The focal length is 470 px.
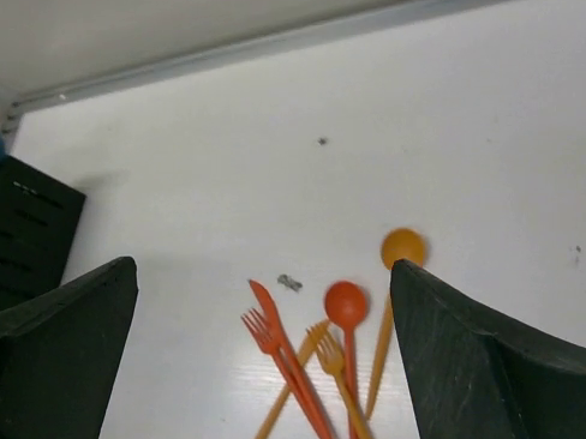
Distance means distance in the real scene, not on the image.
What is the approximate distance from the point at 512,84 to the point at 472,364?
46.3cm

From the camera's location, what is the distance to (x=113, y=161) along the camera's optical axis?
2.208 ft

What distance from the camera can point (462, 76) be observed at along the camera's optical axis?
501 millimetres

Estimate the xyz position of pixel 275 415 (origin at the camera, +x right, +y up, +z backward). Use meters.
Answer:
(-0.017, -0.187, -0.451)

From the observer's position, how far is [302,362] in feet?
1.50

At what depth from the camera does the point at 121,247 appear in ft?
1.99

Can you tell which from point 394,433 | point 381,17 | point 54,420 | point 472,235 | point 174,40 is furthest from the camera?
point 174,40

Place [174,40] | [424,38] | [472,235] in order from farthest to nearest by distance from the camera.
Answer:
[174,40] → [424,38] → [472,235]

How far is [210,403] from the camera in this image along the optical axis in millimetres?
482

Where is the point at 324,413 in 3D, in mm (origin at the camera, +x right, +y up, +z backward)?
(29, -178, -436)

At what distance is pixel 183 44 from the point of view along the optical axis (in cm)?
70.0

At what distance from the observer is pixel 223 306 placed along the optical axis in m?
0.52

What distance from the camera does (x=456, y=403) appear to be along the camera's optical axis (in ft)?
0.31

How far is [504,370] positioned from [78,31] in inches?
30.42

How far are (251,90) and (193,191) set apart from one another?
153 millimetres

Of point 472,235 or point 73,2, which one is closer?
point 472,235

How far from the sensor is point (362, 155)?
51.6 centimetres

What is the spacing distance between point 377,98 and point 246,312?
27.9 cm

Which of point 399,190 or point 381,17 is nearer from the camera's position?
point 399,190

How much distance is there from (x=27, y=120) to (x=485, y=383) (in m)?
0.90

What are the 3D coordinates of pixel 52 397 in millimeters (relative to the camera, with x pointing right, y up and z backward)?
(-49, -36, -95)

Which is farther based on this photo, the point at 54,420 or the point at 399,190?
the point at 399,190

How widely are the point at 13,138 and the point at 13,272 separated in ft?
1.20
